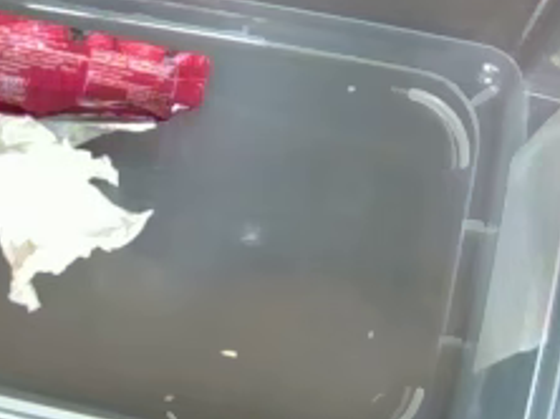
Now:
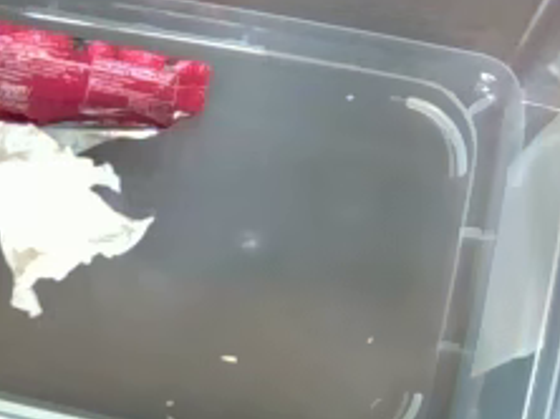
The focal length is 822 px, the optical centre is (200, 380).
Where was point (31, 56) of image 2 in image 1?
[29, 48]
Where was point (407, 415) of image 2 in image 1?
[408, 410]
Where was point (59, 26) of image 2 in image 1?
[57, 17]
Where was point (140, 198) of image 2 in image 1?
[138, 190]
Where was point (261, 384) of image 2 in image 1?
[261, 379]
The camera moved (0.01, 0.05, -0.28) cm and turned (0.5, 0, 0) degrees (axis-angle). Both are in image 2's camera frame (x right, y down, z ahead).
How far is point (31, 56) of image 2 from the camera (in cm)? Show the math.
In image 1: (29, 48)
Lens distortion: small
With the camera's turn undone = (29, 48) rotated by (-0.5, 0, 0) degrees = (30, 56)
Parallax in x = 30 − 31 = -1 px, too small to triangulate
Depth ≈ 34.3 cm
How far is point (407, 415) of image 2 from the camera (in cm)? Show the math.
In image 1: (408, 410)
Lens distortion: small
With the camera's turn undone = (408, 410) rotated by (-0.5, 0, 0) degrees = (408, 417)
Parallax in y = 417 − 415 = 2 px, too small to triangulate
Depth ≈ 31.6 cm
